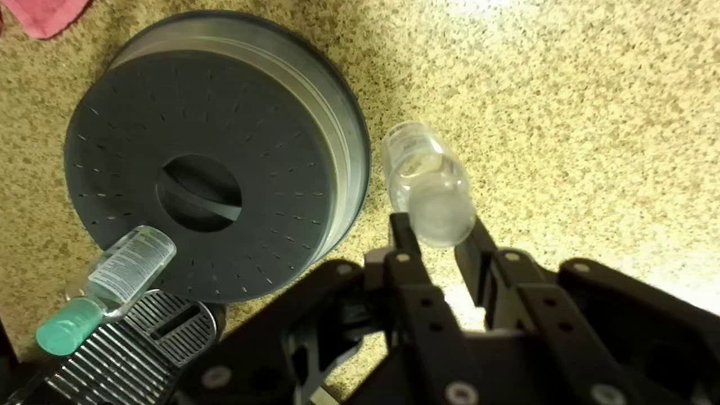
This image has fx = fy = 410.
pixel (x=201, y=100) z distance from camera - 29.2 centimeters
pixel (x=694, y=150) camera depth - 38.0 centimeters
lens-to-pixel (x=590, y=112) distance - 36.9 centimeters
